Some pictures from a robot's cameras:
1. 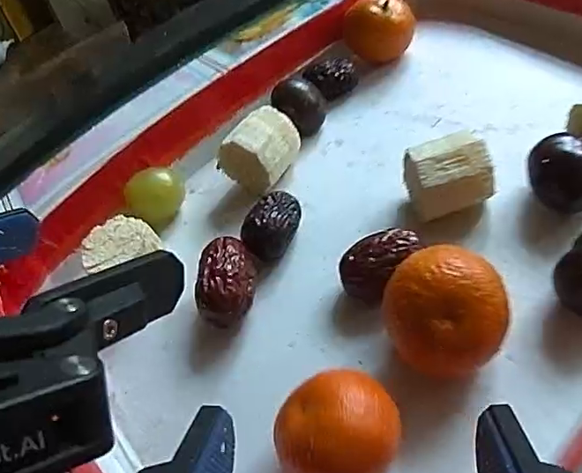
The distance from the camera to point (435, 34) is 10.8 inches.
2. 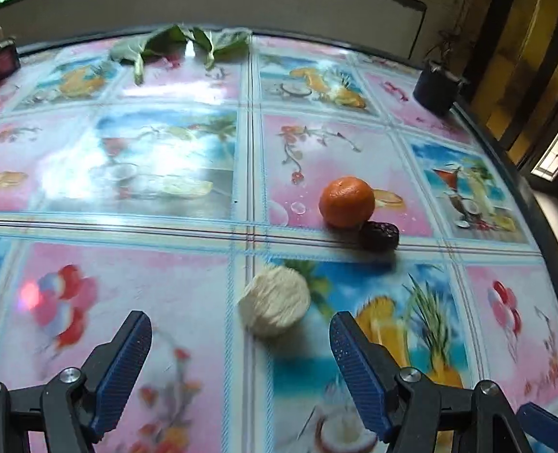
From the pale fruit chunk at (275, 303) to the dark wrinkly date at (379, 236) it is 3.1 inches.
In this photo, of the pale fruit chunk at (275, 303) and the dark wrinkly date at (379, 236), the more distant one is the dark wrinkly date.
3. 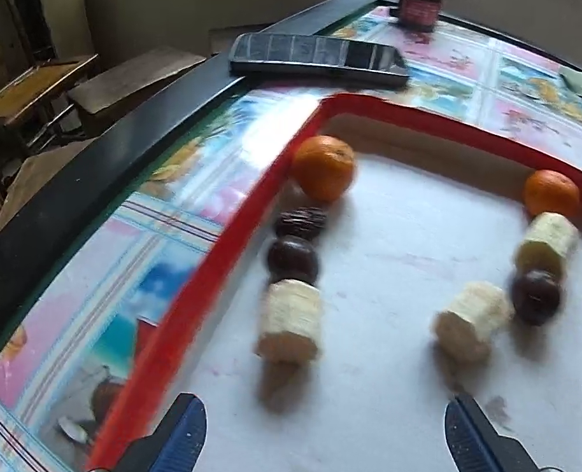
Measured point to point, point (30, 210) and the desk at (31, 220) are 0.5 inches apart.
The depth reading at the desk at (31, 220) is 8.6 inches.
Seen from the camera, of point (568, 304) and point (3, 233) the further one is point (3, 233).
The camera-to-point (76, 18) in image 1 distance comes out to 67.3 inches.
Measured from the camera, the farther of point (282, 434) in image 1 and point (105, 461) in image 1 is point (105, 461) in image 1.
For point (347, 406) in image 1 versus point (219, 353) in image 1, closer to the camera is point (347, 406) in image 1.
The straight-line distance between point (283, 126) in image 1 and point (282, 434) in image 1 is 5.0 inches.
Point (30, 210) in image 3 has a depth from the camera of 8.9 inches.
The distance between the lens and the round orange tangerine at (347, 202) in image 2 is 6.6 inches.
